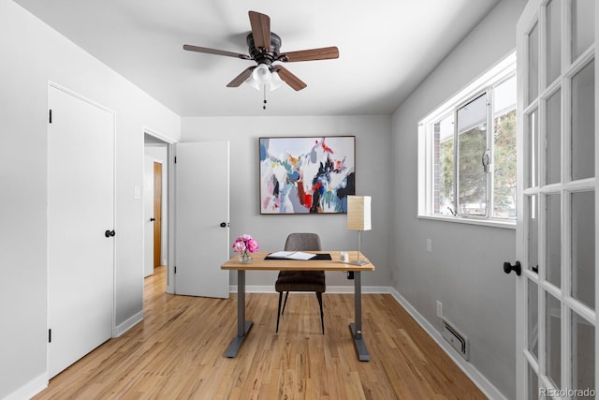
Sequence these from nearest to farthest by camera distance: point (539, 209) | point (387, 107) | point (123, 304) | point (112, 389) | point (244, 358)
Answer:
1. point (539, 209)
2. point (112, 389)
3. point (244, 358)
4. point (123, 304)
5. point (387, 107)

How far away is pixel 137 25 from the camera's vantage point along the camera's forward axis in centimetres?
194

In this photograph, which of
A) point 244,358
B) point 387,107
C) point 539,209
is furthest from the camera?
point 387,107

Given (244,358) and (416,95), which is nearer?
(244,358)

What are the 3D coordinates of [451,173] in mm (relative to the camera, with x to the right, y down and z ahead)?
(1389, -239, 2613)

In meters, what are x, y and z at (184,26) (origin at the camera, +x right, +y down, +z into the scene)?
(-0.78, -1.18, 1.95)

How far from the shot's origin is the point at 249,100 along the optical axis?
11.0 ft

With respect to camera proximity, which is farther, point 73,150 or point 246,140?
point 246,140

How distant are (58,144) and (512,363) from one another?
324 cm

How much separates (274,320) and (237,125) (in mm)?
2574

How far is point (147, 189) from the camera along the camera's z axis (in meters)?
5.01

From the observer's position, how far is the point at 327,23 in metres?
1.92

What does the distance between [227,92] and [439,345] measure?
10.4ft

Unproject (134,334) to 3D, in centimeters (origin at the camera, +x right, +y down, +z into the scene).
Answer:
(-155, 126, 268)

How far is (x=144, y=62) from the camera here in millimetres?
2459

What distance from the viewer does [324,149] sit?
3.87 metres

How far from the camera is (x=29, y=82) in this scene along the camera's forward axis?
184cm

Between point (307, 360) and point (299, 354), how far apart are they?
0.11 meters

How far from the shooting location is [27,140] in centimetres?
183

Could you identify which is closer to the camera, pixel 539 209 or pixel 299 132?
pixel 539 209

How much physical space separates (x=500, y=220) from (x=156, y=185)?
542 cm

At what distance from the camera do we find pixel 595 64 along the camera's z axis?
2.45 feet

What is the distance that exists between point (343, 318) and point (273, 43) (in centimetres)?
262
